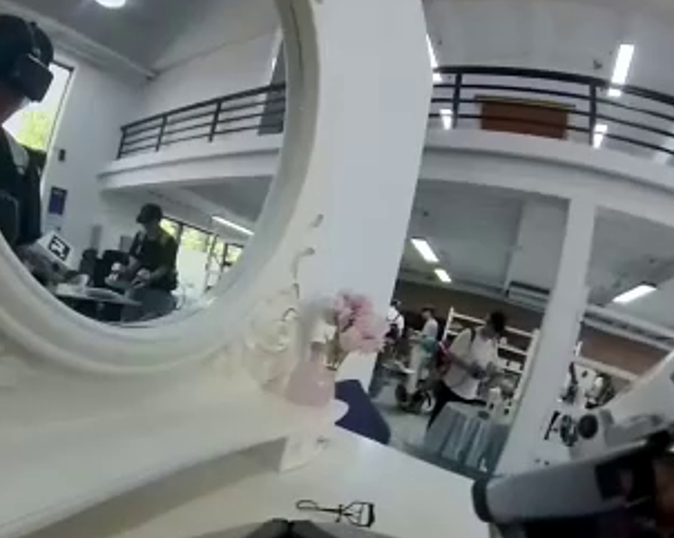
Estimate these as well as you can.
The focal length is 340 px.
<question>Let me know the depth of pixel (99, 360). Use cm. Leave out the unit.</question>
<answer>26.5</answer>
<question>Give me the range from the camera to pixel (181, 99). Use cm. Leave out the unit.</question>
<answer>477.3</answer>
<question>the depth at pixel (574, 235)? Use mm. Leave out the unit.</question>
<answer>2543</answer>
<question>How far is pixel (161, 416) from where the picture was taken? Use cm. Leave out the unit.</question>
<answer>33.2</answer>
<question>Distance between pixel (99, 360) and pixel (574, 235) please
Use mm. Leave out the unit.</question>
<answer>3130</answer>
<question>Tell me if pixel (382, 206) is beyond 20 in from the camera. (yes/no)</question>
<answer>yes</answer>
